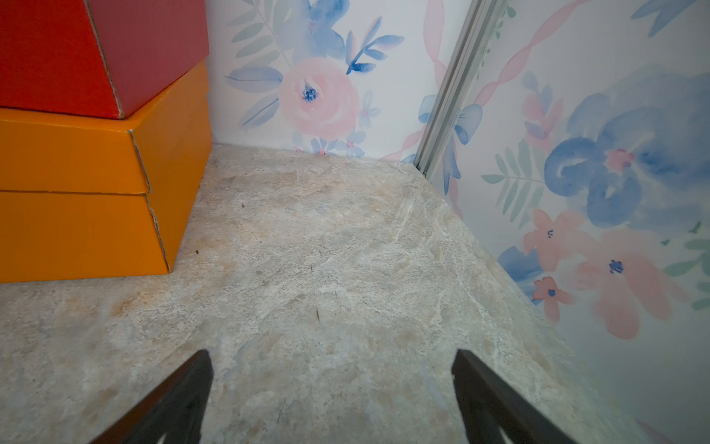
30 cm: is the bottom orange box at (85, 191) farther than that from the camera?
nope

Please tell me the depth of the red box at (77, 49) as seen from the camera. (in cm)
12.4 cm

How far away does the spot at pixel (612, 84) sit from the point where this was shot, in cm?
24.9 cm

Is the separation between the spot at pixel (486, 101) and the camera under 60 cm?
yep

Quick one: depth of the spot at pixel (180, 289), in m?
0.205 m

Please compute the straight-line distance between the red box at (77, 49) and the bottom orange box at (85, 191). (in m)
0.076 m

